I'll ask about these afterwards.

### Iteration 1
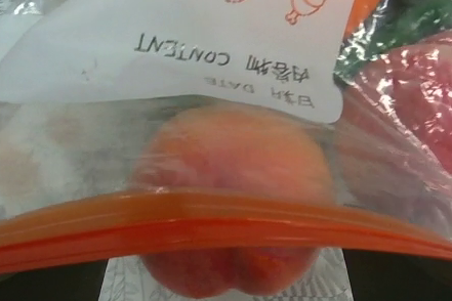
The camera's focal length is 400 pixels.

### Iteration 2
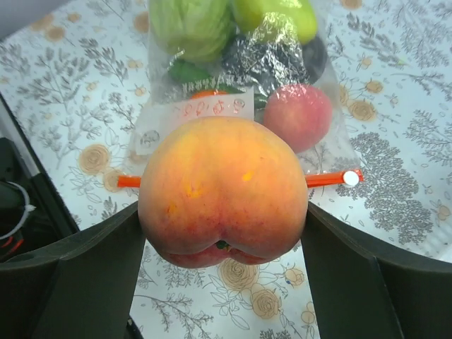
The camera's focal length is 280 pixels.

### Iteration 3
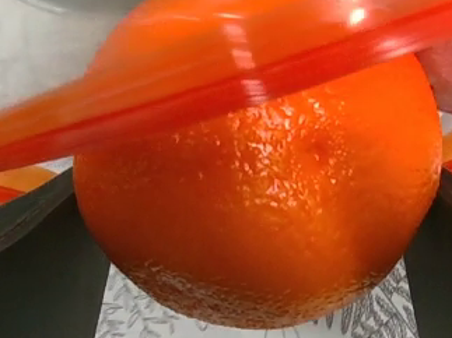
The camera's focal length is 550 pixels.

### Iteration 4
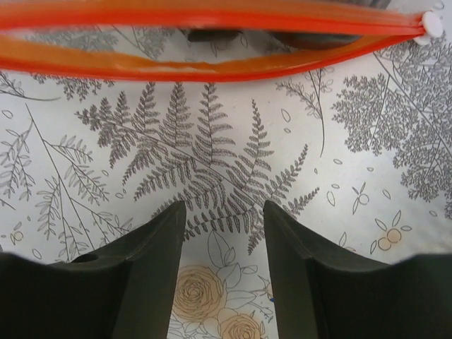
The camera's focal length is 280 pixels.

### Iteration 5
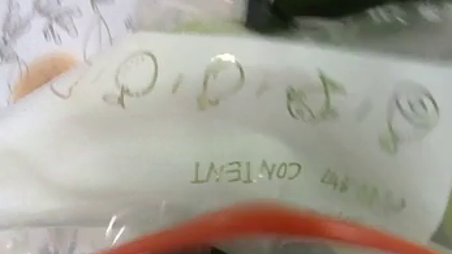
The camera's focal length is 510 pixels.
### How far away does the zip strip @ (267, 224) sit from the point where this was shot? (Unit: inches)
About 4.2 inches.

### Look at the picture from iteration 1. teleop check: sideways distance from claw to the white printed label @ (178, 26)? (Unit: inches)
Left: 0.5 inches.

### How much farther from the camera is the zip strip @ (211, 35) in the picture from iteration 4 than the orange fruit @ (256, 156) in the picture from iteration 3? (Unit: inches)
2.9 inches.

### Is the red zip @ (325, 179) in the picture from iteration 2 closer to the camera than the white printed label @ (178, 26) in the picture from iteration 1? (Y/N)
N.

